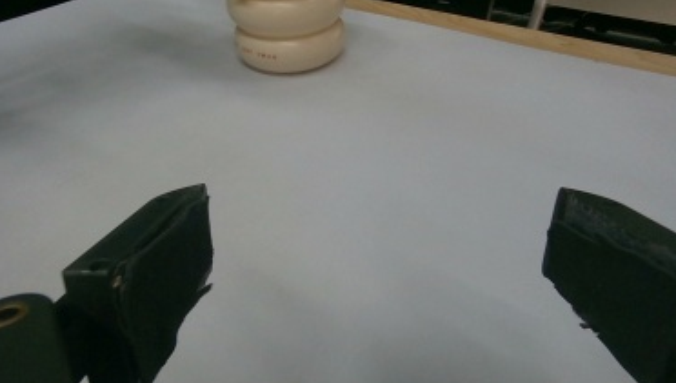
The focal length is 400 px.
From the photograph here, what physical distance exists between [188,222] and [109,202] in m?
0.19

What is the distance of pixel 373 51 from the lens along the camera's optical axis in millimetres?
372

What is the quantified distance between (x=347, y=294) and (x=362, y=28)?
317 millimetres

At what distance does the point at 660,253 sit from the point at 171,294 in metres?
0.08

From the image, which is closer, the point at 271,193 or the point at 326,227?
the point at 326,227

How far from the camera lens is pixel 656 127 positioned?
274 mm

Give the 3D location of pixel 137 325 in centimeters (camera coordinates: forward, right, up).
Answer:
(6.3, -3.2, -2.1)

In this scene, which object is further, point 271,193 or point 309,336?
point 271,193

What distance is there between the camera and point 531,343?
0.554ft

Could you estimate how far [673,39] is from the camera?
1.61 metres

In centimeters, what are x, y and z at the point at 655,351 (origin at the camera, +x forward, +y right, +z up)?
(6.4, 5.1, -2.6)

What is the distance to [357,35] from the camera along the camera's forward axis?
0.40 m

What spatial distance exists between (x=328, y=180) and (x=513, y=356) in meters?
0.14

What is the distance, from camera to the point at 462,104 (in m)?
0.30

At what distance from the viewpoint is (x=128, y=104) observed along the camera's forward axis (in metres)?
0.32

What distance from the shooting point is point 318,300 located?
7.34 inches

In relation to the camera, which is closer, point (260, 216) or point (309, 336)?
point (309, 336)

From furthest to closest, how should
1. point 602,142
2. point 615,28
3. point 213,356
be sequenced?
point 615,28
point 602,142
point 213,356

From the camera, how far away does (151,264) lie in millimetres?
66

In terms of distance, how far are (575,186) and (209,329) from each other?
0.714 ft

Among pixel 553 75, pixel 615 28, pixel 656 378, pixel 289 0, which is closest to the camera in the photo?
pixel 656 378

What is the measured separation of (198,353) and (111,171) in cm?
14.9

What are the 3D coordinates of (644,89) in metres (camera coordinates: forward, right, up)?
(0.311, 0.243, 0.081)
